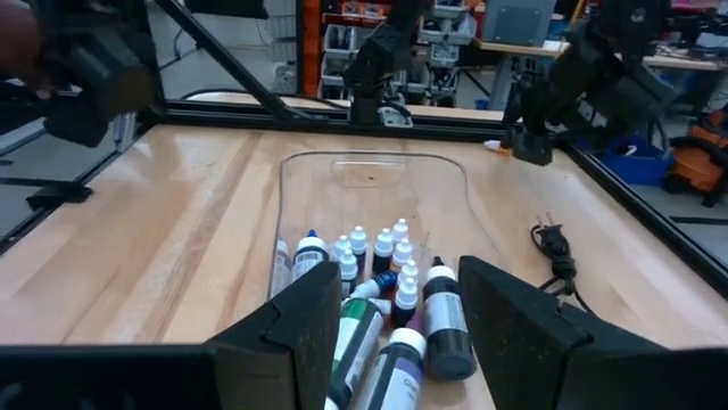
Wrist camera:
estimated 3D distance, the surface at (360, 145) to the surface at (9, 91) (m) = 0.570
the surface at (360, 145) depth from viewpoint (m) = 0.604
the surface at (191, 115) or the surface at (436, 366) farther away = surface at (191, 115)
